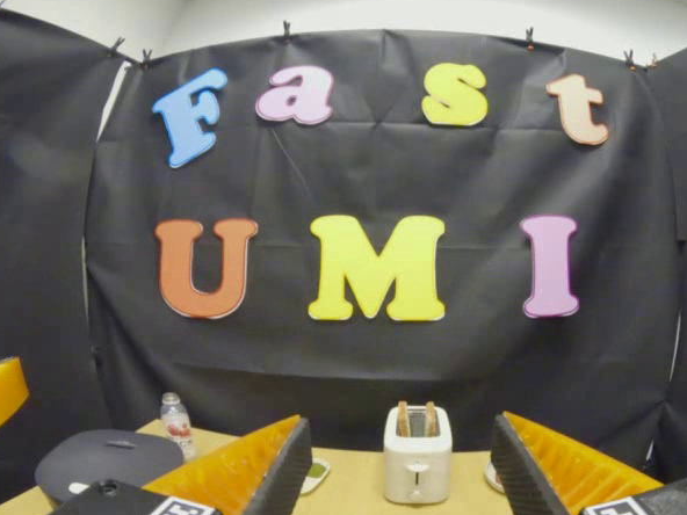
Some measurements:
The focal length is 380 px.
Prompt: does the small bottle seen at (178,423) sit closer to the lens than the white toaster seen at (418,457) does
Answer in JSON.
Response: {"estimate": false}

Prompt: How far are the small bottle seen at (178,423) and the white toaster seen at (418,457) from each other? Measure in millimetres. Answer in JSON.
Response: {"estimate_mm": 512}

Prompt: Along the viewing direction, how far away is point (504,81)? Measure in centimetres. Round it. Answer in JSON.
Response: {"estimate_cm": 104}

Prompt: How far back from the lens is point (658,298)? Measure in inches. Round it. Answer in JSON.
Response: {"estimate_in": 32}

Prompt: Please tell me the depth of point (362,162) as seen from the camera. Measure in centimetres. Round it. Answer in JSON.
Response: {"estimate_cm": 103}

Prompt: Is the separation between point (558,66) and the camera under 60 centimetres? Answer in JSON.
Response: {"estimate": false}

